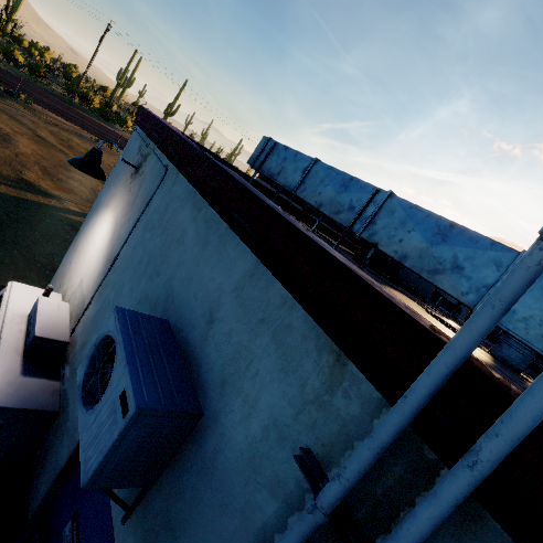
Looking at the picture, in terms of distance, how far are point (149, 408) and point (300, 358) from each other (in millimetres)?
726

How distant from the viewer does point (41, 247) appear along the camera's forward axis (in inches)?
340

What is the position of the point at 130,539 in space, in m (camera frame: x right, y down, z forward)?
(-0.78, 1.46, 1.98)

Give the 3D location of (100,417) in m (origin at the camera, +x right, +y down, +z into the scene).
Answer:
(-0.87, 0.74, 1.78)

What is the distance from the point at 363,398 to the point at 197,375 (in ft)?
3.45

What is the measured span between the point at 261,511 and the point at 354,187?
2.39 m

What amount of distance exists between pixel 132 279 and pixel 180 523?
78.7 inches

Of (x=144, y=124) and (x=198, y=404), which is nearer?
(x=198, y=404)

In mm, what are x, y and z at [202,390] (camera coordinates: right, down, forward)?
(-384, 646, 1960)

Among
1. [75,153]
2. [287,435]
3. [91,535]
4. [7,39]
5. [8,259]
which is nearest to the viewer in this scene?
[287,435]

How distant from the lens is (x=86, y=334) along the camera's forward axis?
11.7 feet

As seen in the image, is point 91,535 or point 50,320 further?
point 50,320

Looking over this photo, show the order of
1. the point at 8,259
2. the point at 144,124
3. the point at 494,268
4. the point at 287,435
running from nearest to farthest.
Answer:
the point at 287,435 < the point at 494,268 < the point at 144,124 < the point at 8,259

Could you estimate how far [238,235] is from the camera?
2.10m

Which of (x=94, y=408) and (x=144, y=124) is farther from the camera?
(x=144, y=124)

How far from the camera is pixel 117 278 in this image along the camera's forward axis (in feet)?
11.4

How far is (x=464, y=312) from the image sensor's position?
938 cm

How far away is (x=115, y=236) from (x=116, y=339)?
236 cm

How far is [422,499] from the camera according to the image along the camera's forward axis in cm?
110

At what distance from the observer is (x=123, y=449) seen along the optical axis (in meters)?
1.67

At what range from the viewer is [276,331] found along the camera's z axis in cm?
171

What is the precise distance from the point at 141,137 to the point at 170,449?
13.2 feet

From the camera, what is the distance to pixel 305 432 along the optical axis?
144 centimetres
